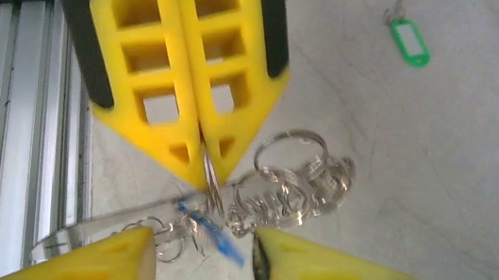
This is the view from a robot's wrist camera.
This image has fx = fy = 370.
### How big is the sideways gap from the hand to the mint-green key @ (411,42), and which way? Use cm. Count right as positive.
+18.1

